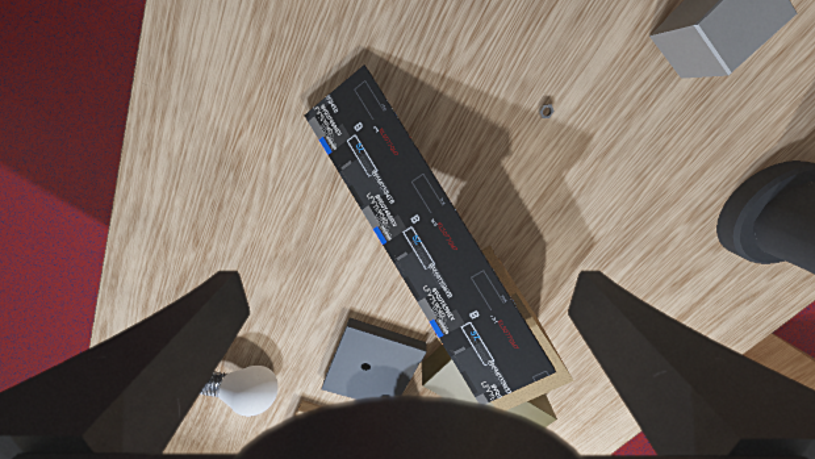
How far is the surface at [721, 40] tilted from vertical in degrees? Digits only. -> 90
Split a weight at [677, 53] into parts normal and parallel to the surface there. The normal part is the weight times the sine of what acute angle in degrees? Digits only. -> 0
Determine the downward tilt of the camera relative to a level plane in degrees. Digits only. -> 68
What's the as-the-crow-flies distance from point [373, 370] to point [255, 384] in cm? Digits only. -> 12.4
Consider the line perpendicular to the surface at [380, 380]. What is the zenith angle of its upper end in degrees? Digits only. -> 0
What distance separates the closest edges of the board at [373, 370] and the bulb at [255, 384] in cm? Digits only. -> 4.7
